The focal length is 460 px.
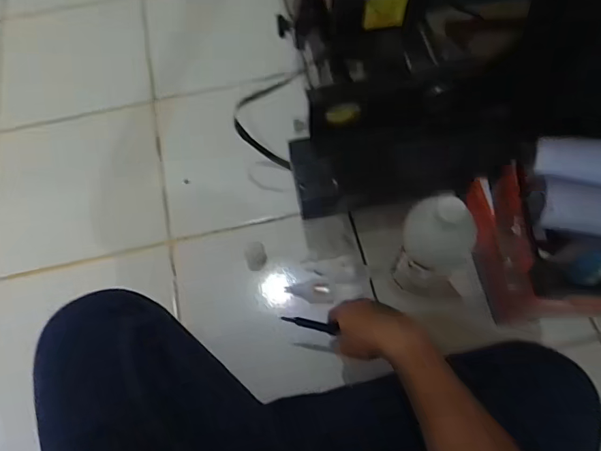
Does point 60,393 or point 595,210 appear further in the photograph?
point 595,210

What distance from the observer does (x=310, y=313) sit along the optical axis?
2.260 ft

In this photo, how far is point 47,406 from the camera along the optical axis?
46.3 centimetres

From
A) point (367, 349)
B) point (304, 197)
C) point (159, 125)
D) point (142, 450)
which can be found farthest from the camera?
point (159, 125)

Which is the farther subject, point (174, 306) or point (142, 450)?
point (174, 306)

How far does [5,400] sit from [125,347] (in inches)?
14.24

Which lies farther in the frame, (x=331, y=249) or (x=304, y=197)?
(x=331, y=249)

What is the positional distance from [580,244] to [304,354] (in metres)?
0.399

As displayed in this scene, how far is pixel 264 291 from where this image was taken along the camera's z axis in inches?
28.40

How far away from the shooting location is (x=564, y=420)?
0.520 metres

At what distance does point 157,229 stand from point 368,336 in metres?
0.430

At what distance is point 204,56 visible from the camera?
0.965 m

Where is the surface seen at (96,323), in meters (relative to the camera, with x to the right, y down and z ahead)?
(-0.204, 0.098, 0.457)

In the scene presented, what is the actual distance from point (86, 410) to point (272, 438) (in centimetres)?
19.9

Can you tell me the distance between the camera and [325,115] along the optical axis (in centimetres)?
60.9

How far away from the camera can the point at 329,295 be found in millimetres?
681

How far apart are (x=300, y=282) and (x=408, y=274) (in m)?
0.176

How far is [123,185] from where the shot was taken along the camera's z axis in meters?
0.789

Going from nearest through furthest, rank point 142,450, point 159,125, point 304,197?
point 142,450
point 304,197
point 159,125

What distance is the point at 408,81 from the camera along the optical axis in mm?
652

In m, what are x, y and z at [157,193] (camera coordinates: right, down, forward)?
(-0.248, -0.056, 0.790)

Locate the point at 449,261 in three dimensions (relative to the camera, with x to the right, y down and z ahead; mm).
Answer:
(164, 39, 505)

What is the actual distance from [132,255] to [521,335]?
62.1 centimetres
